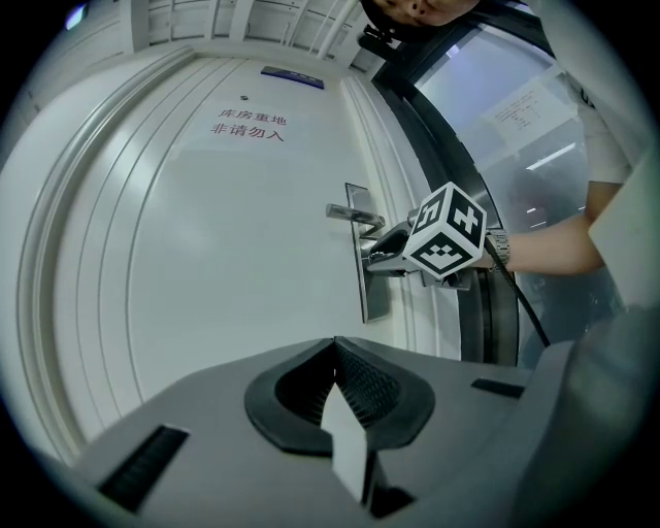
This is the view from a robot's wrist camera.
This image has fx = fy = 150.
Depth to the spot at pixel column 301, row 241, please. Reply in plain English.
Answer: The distance from the camera to the spot at pixel column 301, row 241 is 0.289 m.
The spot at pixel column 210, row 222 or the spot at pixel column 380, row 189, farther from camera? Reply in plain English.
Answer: Of the spot at pixel column 210, row 222 and the spot at pixel column 380, row 189, the camera is farther from the spot at pixel column 380, row 189.
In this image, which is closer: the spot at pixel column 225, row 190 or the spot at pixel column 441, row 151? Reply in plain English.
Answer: Of the spot at pixel column 441, row 151 and the spot at pixel column 225, row 190, the one nearer the lens is the spot at pixel column 225, row 190.
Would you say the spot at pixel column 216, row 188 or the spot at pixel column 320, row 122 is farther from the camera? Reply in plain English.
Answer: Of the spot at pixel column 216, row 188 and the spot at pixel column 320, row 122, the one farther from the camera is the spot at pixel column 320, row 122.
